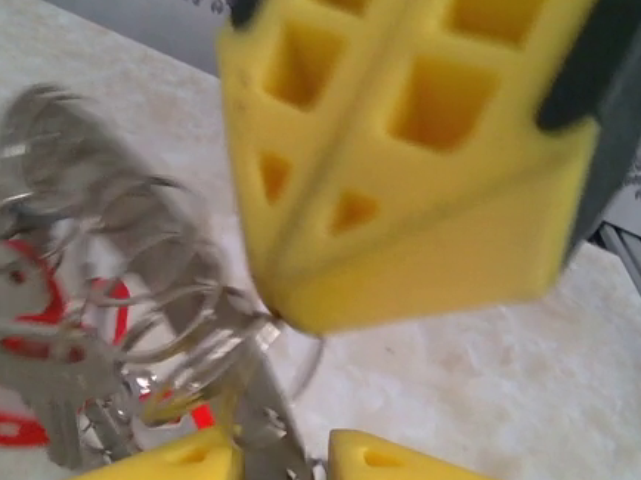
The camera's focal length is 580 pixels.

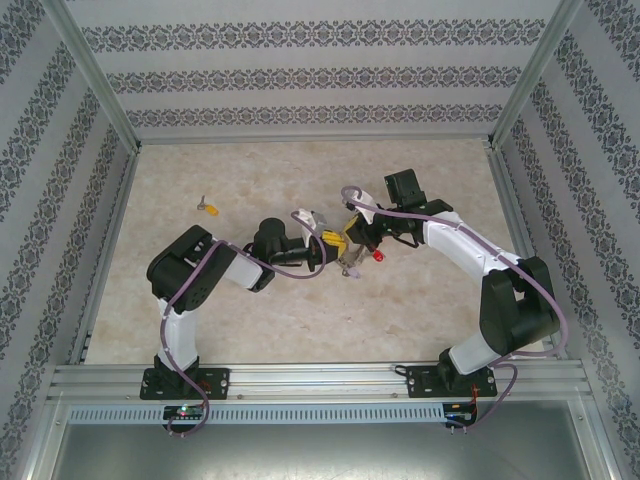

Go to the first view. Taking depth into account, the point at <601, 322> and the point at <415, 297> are 40.6 cm apart.
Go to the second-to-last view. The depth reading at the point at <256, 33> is 7.6 cm.
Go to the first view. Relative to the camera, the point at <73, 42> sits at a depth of 49.3 cm.
